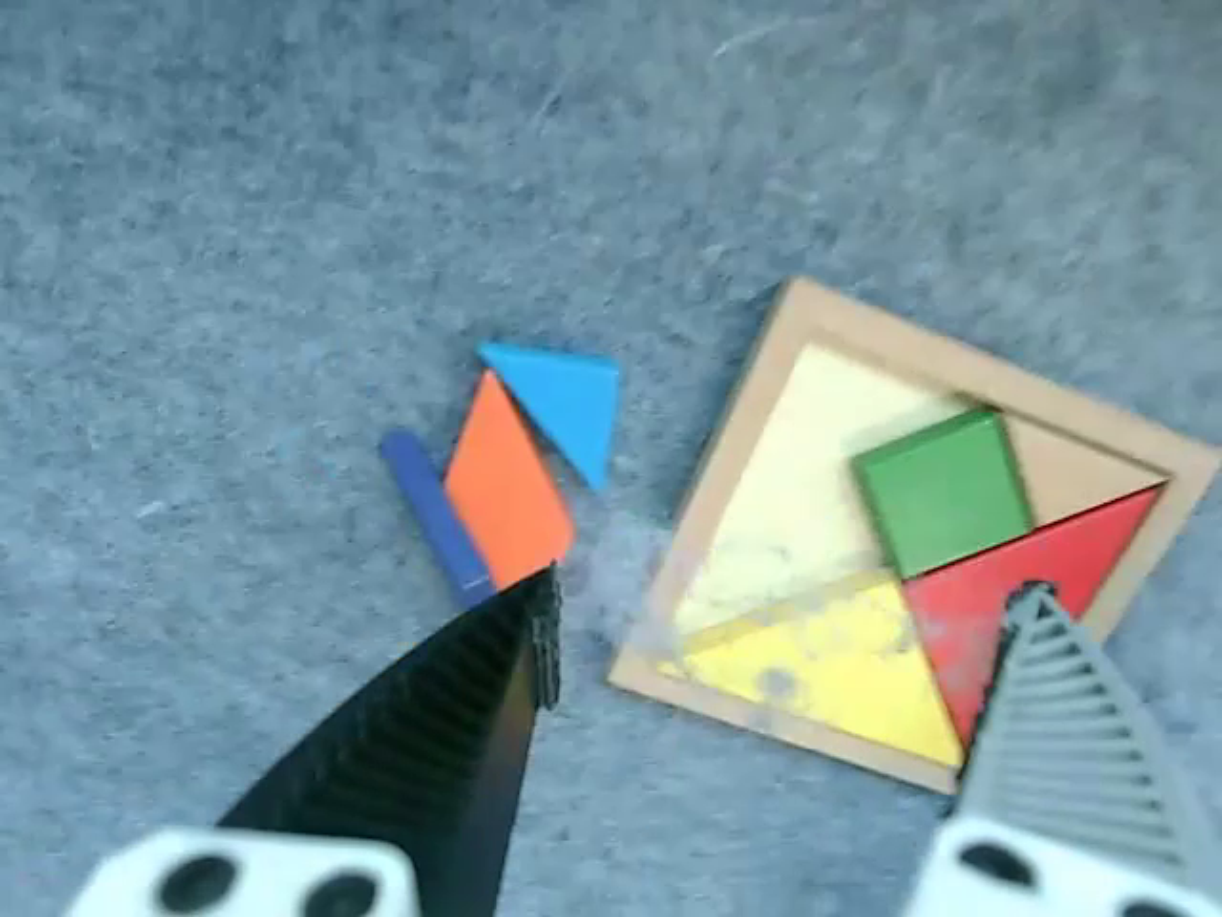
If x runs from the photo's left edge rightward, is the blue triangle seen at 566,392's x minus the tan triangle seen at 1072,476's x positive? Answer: no
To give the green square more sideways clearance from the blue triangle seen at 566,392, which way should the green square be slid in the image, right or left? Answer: right
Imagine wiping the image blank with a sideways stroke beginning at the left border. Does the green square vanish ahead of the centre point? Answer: no
